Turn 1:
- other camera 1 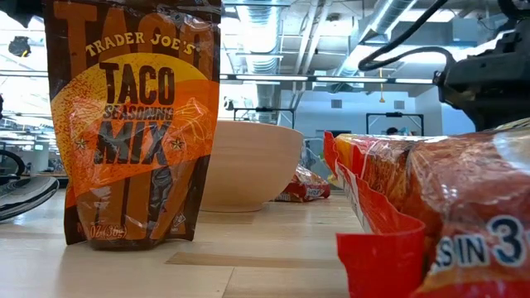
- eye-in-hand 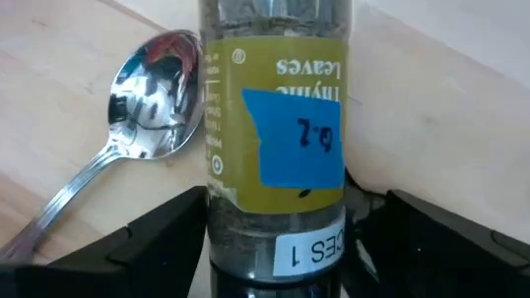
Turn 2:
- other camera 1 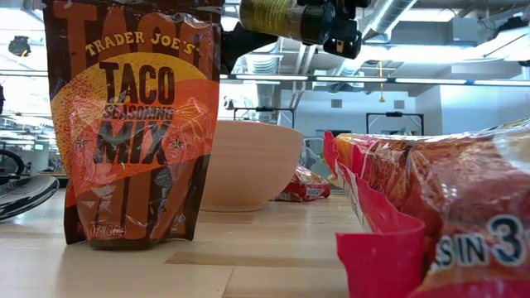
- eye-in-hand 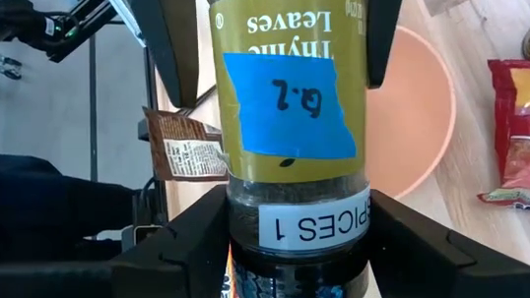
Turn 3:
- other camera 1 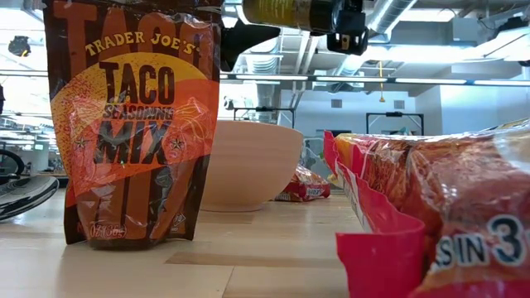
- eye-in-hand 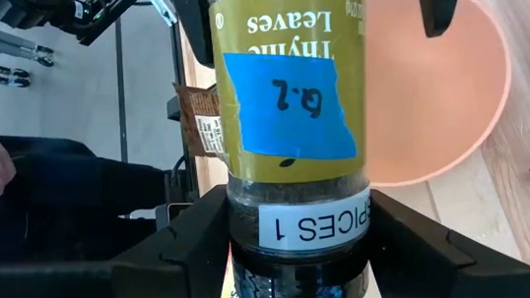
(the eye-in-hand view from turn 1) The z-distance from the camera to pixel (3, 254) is 154 millimetres.
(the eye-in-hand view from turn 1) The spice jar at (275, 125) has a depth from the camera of 80 millimetres.
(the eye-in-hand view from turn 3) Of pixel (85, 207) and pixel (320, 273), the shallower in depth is pixel (320, 273).
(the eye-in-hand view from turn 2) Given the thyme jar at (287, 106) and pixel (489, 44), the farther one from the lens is pixel (489, 44).
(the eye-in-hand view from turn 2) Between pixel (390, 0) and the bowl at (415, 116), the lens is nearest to pixel (390, 0).
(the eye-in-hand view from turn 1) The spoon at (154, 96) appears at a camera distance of 113 millimetres.
